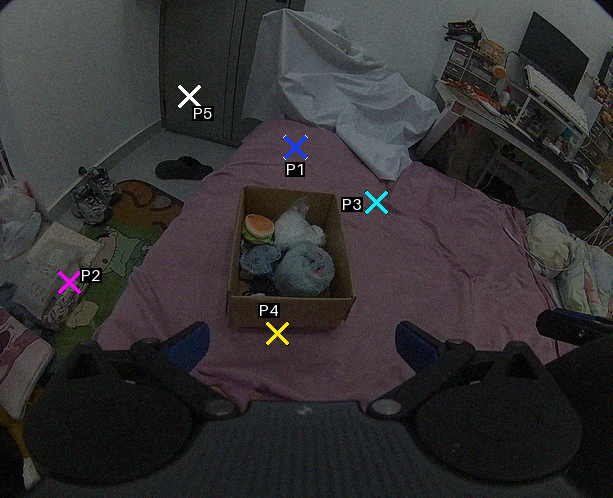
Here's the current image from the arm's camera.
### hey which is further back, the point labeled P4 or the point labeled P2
the point labeled P2

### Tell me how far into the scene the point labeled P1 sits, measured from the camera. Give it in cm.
about 70.8 cm

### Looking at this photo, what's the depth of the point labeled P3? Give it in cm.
about 61.8 cm

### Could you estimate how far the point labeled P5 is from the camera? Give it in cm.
about 134.4 cm

